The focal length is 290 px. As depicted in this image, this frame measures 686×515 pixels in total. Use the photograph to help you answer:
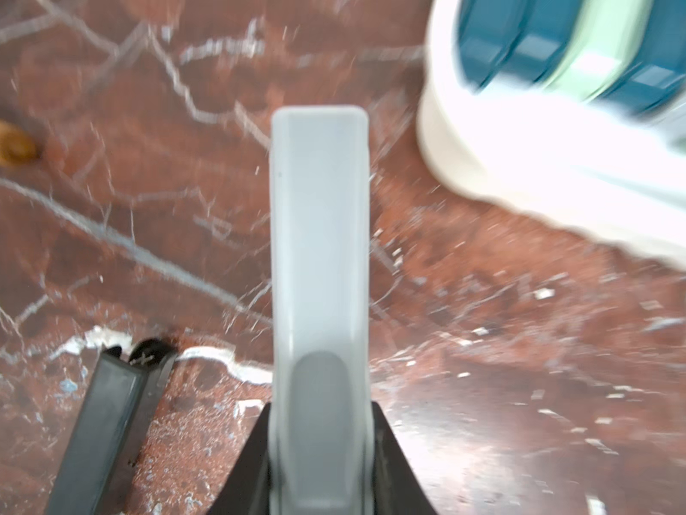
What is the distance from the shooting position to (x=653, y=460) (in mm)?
176

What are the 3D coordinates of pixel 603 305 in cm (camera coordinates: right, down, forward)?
(15.0, 2.6, 17.9)

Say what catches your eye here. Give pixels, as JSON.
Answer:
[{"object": "shallow white plastic storage box", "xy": [535, 169]}, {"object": "slim grey bar-shaped pruning plier", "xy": [318, 249]}]

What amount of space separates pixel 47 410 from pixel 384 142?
0.262 m

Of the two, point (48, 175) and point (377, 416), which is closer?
point (377, 416)

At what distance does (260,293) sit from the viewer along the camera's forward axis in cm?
17.3

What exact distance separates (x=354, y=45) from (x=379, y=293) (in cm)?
14.6

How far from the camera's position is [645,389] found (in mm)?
178

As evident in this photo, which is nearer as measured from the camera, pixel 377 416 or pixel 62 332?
pixel 377 416

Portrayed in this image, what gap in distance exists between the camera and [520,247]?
0.179m

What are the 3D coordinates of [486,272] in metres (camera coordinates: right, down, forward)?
(0.084, 0.008, 0.178)

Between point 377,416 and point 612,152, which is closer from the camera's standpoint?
point 377,416

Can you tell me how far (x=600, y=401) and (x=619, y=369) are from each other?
0.065ft

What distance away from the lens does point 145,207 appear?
173mm

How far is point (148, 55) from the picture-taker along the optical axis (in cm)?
17.7

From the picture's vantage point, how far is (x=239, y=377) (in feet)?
0.559

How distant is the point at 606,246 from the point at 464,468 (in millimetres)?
146

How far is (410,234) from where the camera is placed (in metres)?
0.178
